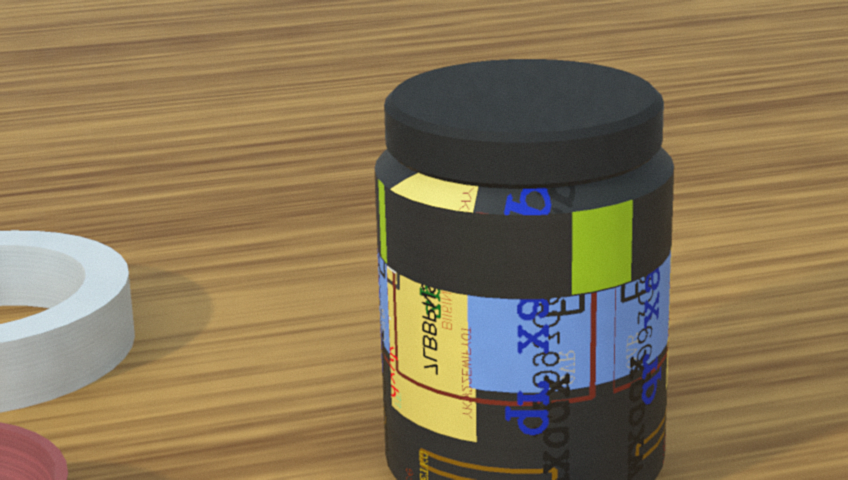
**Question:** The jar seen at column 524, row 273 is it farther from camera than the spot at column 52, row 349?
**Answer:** Nope

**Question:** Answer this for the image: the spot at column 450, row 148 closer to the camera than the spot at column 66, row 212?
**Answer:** Yep

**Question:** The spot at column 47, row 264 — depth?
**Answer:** Around 0.592 m

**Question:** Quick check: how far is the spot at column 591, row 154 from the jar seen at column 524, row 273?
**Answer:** Around 0.035 m

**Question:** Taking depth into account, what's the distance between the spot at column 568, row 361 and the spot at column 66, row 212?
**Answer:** Around 0.335 m

